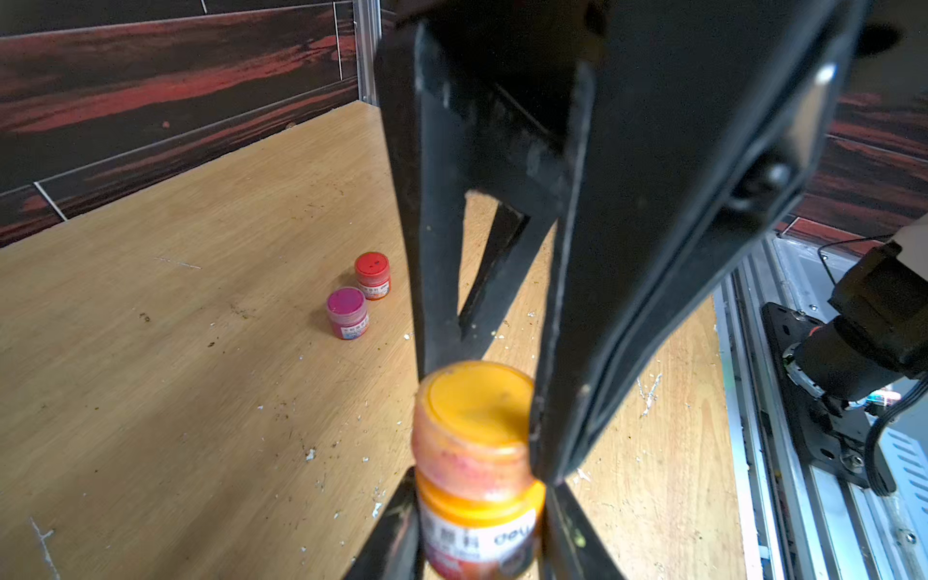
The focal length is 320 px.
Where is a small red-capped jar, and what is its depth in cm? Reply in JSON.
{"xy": [372, 264], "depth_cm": 31.7}
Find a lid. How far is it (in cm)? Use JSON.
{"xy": [346, 300], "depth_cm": 28.3}
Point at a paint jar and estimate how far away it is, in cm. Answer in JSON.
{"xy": [481, 496], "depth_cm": 6.3}
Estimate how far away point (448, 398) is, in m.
0.072
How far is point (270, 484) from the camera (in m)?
0.218
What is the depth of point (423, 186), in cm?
6.8
